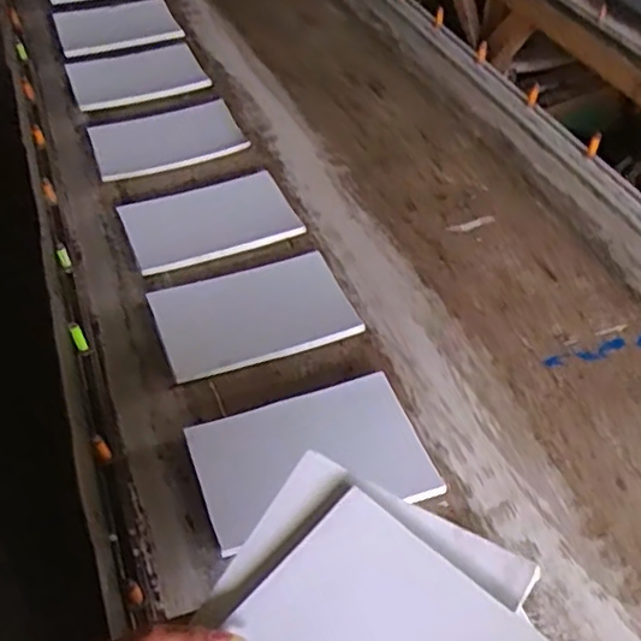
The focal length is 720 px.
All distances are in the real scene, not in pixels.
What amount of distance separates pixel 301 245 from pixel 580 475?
0.52 meters

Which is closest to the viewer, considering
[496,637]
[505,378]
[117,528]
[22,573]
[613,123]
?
[496,637]

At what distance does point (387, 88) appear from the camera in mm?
1408

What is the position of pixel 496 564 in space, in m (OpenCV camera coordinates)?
(0.140, 0.195, 0.565)

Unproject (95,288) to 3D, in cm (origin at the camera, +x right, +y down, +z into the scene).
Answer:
(-32.2, -4.6, 102.6)

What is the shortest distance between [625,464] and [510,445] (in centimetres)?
13.3

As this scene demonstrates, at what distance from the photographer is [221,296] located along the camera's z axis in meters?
1.04

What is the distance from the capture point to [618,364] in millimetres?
951

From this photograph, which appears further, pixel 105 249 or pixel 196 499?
pixel 105 249

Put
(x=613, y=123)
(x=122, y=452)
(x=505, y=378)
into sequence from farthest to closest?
(x=613, y=123) > (x=505, y=378) > (x=122, y=452)

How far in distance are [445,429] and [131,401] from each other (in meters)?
0.39

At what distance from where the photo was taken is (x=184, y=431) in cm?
85.5

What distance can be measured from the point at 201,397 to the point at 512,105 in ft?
2.65

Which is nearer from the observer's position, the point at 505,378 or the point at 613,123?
the point at 505,378

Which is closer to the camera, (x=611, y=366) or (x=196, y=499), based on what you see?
(x=196, y=499)

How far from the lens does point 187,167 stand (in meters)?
1.23

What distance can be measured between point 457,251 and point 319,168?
11.57 inches

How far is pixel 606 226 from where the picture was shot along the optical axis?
115.8 cm

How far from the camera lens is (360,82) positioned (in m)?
1.42

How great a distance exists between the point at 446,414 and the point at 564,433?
14.2cm

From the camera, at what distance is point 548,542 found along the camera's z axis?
30.47 inches

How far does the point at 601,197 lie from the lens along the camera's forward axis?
1.18 metres

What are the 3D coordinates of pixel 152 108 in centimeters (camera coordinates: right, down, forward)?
(-31.2, -39.0, 135.2)
